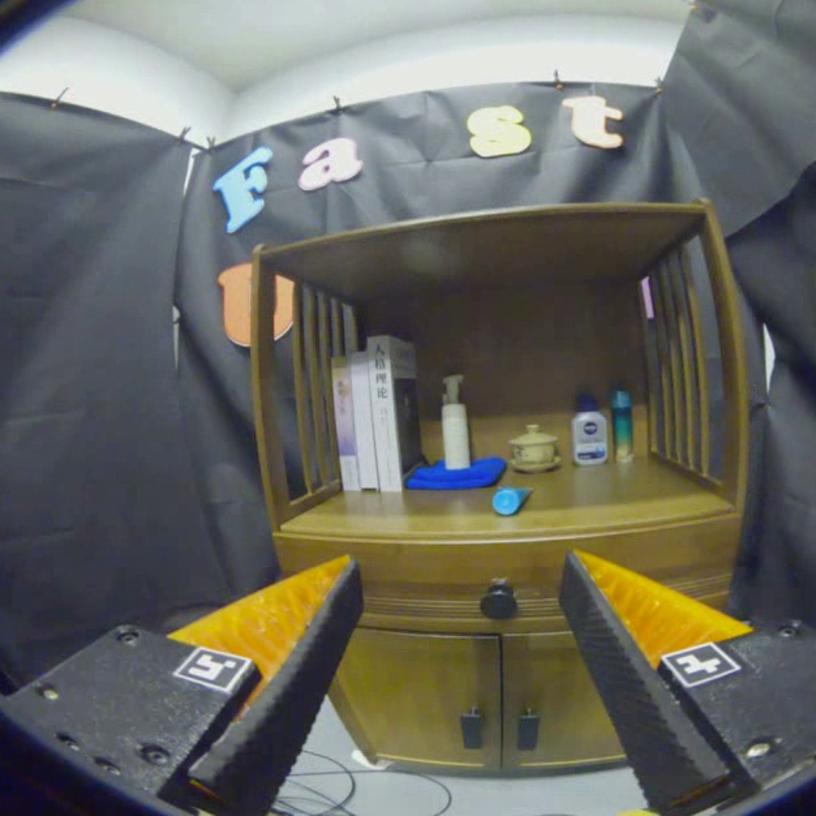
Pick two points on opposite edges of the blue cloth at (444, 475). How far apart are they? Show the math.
Real size ≈ 15.1 cm
Opposite edges: (408, 477), (504, 472)
Size in the image = sqrt((504 - 408)^2 + (477 - 472)^2) = 96 px
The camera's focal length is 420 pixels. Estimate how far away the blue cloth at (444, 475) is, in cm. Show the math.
Distance = focal length * real size / size in the image = 420 * 15.1 / 96 = 66.1 cm
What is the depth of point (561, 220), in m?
0.452
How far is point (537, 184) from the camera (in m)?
1.082
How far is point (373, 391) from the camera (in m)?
0.634
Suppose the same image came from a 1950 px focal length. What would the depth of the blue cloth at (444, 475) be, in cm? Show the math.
Distance = focal length * real size / size in the image = 1950 * 15.1 / 96 = 306.7 cm
